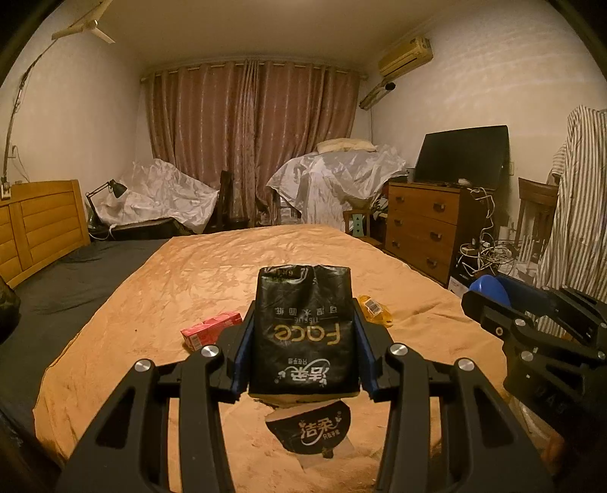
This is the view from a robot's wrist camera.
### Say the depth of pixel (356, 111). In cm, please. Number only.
257.3

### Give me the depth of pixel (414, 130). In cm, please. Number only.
185.2

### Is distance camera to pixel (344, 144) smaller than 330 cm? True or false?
True

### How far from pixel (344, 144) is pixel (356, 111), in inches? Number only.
28.9

